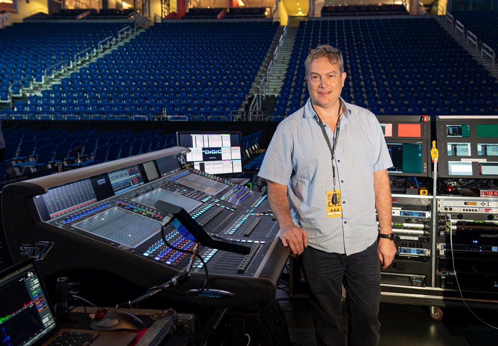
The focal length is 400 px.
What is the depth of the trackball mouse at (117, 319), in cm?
114.7
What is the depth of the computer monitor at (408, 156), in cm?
271.5
